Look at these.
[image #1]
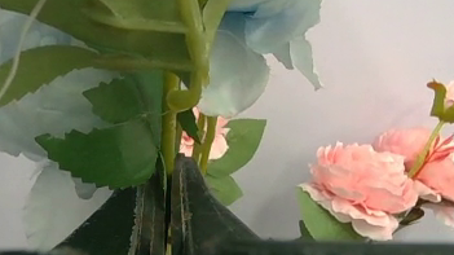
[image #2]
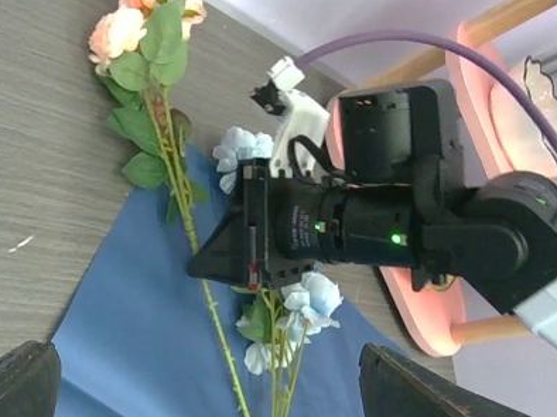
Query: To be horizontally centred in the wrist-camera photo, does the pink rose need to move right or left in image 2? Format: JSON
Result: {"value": "right"}
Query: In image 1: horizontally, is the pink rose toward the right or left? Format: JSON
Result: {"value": "right"}
